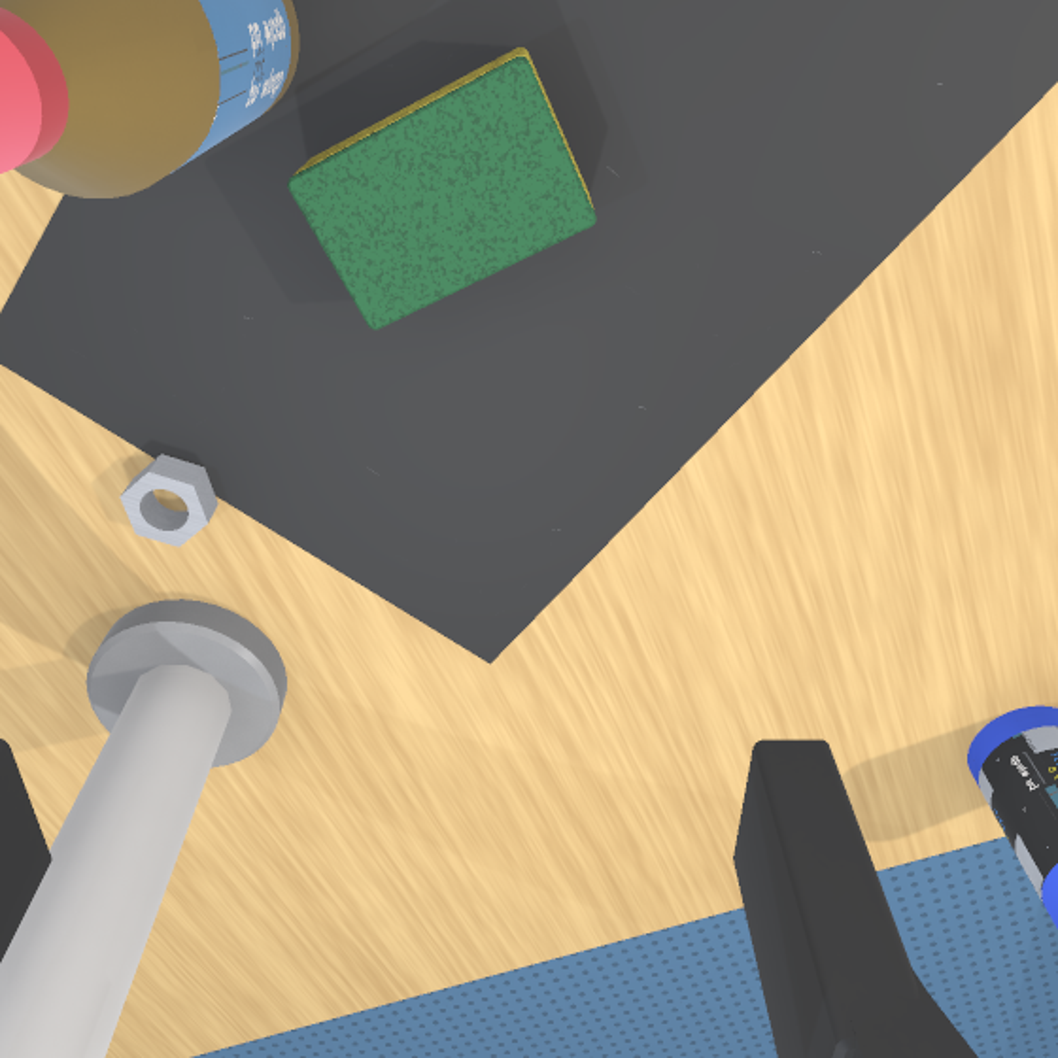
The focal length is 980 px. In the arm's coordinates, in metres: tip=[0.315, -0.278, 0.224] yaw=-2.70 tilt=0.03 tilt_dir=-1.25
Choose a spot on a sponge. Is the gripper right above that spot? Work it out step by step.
Sponge: at (444, 191)
Going straight down, the gripper lands at: (481, 195)
Offset right in the picture ≈ -0.013 m
Offset up in the picture ≈ 0.001 m
Picture right, in the arm's axes = (cos(yaw), sin(yaw)) = (cos(-2.70), sin(-2.70)) = (-0.904, -0.427)
Picture up, in the arm's axes = (-sin(yaw), cos(yaw)) = (0.427, -0.904)
Move = offset right · picture right + offset up · picture up = -0.013 · (-0.904, -0.427) + 0.001 · (0.427, -0.904) = (0.012, 0.005) m
Target = tip + move = (0.315, -0.278) + (0.012, 0.005) = (0.327, -0.273) m
Length of the move = √(0.012² + 0.005²) = 0.013 m
Lined up (within 0.02 m)? 0.013 < 0.02, so yes
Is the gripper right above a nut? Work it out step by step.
Nut: at (161, 516)
Going straight down, the gripper lands at: (481, 195)
Offset right in the picture ≈ -0.142 m
Offset up in the picture ≈ -0.142 m
Picture right, in the arm's axes = (cos(yaw), sin(yaw)) = (cos(-2.70), sin(-2.70)) = (-0.904, -0.427)
Picture up, in the arm's axes = (-sin(yaw), cos(yaw)) = (0.427, -0.904)
Move = offset right · picture right + offset up · picture up = -0.142 · (-0.904, -0.427) + (-0.142) · (0.427, -0.904) = (0.068, 0.189) m
Target = tip + move = (0.315, -0.278) + (0.068, 0.189) = (0.383, -0.089) m
Length of the move = √(0.068² + 0.189²) = 0.201 m
Lined up (within 0.02 m)? 0.201 ≥ 0.02, so no
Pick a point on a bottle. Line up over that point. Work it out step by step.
Bottle: at (133, 85)
Going straight down, the gripper lands at: (481, 195)
Offset right in the picture ≈ -0.073 m
Offset up in the picture ≈ 0.044 m
Picture right, in the arm's axes = (cos(yaw), sin(yaw)) = (cos(-2.70), sin(-2.70)) = (-0.904, -0.427)
Picture up, in the arm's axes = (-sin(yaw), cos(yaw)) = (0.427, -0.904)
Move = offset right · picture right + offset up · picture up = -0.073 · (-0.904, -0.427) + 0.044 · (0.427, -0.904) = (0.085, -0.009) m
Target = tip + move = (0.315, -0.278) + (0.085, -0.009) = (0.400, -0.287) m
Length of the move = √(0.085² + (-0.009)²) = 0.085 m
Lined up to begin with (within 0.02 m)? 0.085 ≥ 0.02, so no
